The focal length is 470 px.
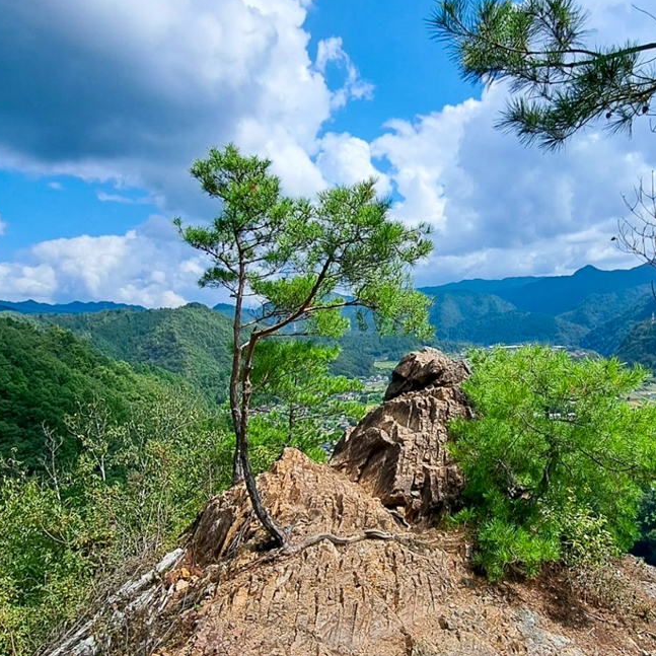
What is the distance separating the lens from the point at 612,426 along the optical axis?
15.2ft

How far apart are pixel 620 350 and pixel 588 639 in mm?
44820

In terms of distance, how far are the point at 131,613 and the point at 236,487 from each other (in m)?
2.06

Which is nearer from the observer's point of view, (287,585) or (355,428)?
(287,585)

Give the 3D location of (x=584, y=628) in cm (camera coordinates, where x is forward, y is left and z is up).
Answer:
(376, -242, -283)

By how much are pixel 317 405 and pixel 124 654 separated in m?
7.65

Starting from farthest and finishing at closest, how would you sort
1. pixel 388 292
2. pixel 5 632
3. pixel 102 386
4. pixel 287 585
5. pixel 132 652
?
pixel 102 386, pixel 5 632, pixel 388 292, pixel 287 585, pixel 132 652

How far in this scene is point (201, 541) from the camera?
17.9 feet

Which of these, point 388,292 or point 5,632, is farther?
point 5,632

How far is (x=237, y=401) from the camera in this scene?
560 centimetres

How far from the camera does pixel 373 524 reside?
5183mm

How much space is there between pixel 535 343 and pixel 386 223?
2.74m

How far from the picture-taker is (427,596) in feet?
13.3

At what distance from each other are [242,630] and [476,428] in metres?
3.08

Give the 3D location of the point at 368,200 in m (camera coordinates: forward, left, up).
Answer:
(4.77, -0.44, 1.20)

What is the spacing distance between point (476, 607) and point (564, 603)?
1.02 metres

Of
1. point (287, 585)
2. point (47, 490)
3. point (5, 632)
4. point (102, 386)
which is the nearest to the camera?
point (287, 585)

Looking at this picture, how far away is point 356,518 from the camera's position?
5254mm

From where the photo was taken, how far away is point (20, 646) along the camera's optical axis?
6.57 meters

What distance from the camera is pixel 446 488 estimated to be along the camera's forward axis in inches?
223

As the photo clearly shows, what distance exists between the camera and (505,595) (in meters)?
4.11

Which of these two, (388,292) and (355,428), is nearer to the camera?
(388,292)

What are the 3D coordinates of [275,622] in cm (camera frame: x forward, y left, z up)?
(379, 45, -253)
